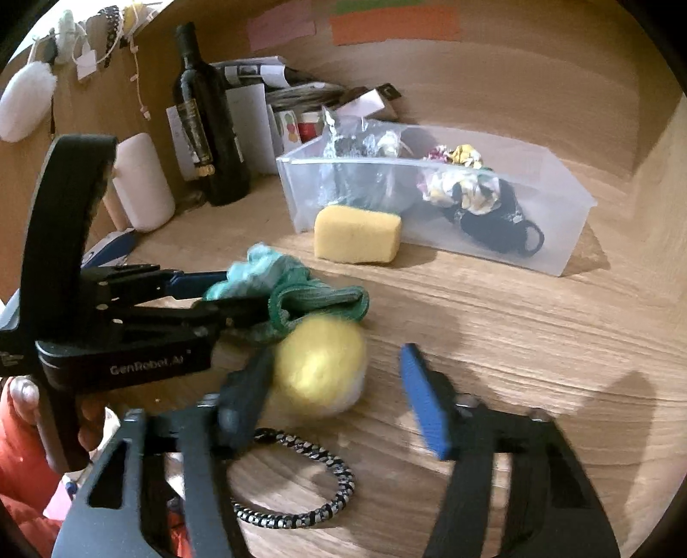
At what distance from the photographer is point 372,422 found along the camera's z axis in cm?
11.5

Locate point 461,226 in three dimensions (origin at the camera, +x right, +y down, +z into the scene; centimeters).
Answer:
(9.3, -4.3, 17.9)

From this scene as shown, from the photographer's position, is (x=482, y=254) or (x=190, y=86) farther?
(x=190, y=86)

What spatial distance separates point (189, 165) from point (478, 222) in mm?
447

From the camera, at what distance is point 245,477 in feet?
0.32

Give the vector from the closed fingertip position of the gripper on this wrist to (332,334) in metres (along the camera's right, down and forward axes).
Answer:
(-0.003, -0.016, -0.019)

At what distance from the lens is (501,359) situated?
0.412ft

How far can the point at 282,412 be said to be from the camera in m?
0.12

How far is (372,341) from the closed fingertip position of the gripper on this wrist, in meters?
0.03

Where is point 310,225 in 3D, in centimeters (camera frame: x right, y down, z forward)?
(-2.5, -5.5, 24.5)

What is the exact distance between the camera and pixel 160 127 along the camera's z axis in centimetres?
31.2

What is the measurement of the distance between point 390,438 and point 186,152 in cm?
47.8

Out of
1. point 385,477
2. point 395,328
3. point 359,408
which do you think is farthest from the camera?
point 395,328

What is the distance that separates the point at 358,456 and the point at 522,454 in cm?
7.5

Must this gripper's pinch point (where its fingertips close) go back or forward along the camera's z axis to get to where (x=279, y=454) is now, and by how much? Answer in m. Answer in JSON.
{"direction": "back", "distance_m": 0.023}

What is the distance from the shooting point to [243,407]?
0.231ft

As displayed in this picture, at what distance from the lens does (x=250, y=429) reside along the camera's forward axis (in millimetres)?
71

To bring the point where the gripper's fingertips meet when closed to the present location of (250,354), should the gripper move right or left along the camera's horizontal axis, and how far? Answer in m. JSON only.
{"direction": "left", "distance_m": 0.055}

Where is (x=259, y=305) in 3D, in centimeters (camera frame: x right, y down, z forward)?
(-4.7, 1.2, 15.4)

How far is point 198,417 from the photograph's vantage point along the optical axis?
0.207 feet

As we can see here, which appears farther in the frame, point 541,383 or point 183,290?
point 183,290

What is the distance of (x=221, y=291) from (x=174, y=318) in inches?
2.18

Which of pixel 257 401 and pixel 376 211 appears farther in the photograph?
pixel 376 211

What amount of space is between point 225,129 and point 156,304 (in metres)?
0.24

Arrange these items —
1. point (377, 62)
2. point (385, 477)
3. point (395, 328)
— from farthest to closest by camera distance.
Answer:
point (377, 62) > point (395, 328) > point (385, 477)

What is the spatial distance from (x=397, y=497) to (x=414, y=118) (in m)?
0.45

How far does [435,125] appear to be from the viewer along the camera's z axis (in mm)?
339
